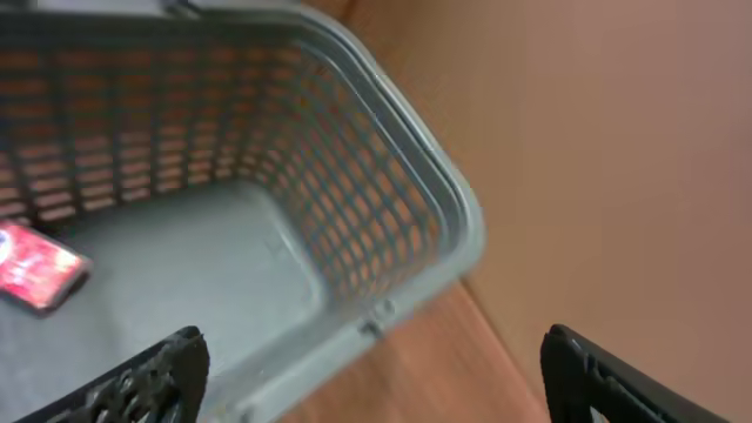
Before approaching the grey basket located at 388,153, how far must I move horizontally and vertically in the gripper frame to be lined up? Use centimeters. Right: 1.0 centimeters / down: 3.1 centimeters
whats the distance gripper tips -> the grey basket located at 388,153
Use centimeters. ~26.3 centimeters
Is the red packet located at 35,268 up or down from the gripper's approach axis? Down
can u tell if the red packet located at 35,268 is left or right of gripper Left
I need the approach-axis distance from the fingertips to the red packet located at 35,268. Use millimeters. ~222 millimeters
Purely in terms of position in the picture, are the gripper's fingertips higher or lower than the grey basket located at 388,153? Lower
